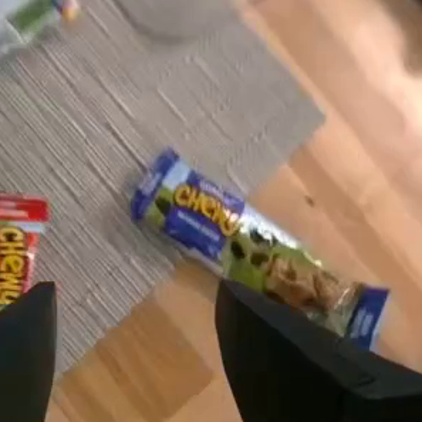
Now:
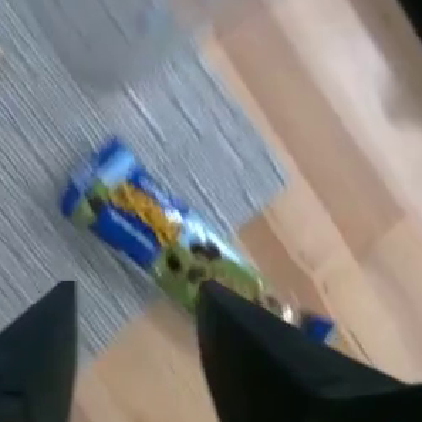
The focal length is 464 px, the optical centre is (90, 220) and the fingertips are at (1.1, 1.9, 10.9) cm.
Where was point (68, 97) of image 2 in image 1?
[136, 49]
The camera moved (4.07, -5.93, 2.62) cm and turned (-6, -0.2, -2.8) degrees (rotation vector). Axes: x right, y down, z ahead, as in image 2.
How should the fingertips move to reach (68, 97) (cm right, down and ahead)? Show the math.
Match in image 1: (136, 49)
Lens distortion: small
Without the rotation = (136, 49) rotated by (6, 0.2, 2.8) degrees = (150, -6)
Shift in y = -6 - 97 = -103 px
Pixels from centre = -6 - 220 = -226 px
Depth = (focal length · move down - pixels from centre · move ahead) / shift = (464 · (-5.93) - (-226) · 2.62) / (-103) = (-2751.52 - (-592.12)) / (-103) = -2159.4 / (-103) = 21.0 cm
Right of the camera = (x - centre x) · depth / focal length = (68 - 90) · 21.0 / 464 = -1.0 cm
Down from the camera = (y - centre y) · depth / focal length = (97 - 220) · 21.0 / 464 = -5.6 cm
Offset = (right, down, depth) - fingertips = (-1.0, -5.6, 21.0) - (1.1, 1.9, 10.9) = (-2.1, -7.5, 10.1) cm
Is that point where the fingertips would close? no
